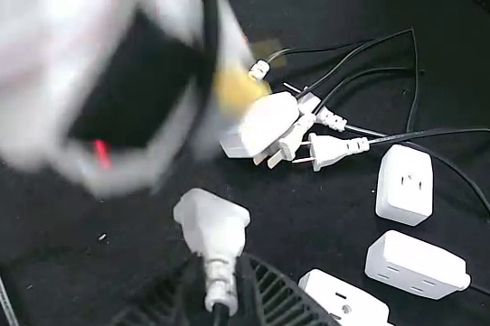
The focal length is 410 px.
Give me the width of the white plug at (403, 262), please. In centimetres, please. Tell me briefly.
The width across the white plug at (403, 262) works out to 3.0 centimetres.
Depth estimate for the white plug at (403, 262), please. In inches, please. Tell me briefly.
The white plug at (403, 262) sits 8.9 inches from the camera.
